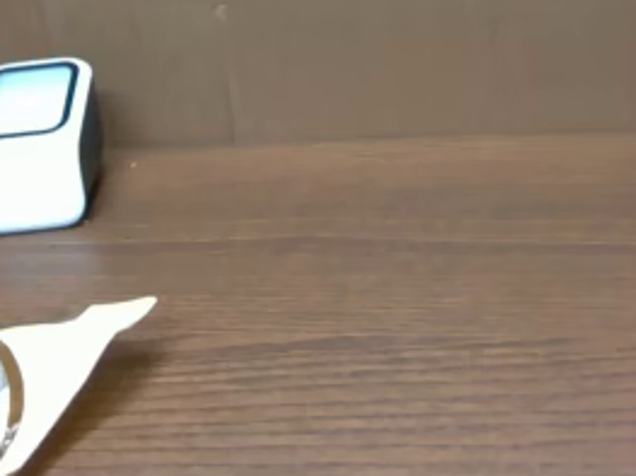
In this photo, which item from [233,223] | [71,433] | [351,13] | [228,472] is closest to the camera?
[228,472]

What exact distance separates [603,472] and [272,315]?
0.185 metres

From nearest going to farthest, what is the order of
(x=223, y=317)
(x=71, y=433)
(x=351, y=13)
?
(x=71, y=433), (x=223, y=317), (x=351, y=13)

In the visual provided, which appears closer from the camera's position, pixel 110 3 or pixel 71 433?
pixel 71 433

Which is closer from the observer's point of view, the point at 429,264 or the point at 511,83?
the point at 429,264

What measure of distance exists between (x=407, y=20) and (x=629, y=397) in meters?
0.326

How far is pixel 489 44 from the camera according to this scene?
0.574 m

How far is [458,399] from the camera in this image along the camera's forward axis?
0.366 meters

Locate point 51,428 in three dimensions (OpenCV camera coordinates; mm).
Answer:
(-125, 89, 375)

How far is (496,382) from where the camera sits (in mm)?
373

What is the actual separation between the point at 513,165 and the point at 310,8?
0.190 m

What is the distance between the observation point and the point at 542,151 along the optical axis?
579 millimetres

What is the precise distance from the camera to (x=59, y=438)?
0.368 metres

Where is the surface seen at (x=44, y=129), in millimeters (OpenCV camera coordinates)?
(-189, -75, 533)

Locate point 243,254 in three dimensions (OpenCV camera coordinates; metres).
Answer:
(-0.047, 0.010, 0.493)

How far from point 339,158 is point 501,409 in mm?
284

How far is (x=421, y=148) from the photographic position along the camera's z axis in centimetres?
60.3

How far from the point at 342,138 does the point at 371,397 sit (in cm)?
30.1

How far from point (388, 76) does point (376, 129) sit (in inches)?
1.80

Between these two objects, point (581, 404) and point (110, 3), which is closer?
point (581, 404)

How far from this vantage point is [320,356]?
1.319ft

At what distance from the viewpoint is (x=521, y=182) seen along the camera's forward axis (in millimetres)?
541

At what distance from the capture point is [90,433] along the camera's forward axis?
14.53 inches
